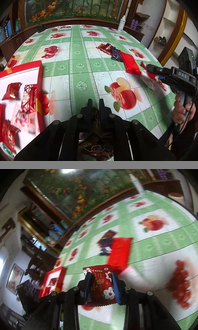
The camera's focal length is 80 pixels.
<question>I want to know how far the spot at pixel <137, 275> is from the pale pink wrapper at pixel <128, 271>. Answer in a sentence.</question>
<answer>It's about 2.4 cm.</answer>
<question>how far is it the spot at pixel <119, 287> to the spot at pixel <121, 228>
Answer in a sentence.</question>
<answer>I'd say 23.6 cm.</answer>
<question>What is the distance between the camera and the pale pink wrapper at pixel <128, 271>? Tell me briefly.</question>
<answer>Close to 15.4 cm.</answer>
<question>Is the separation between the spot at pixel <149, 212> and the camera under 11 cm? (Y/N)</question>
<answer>N</answer>
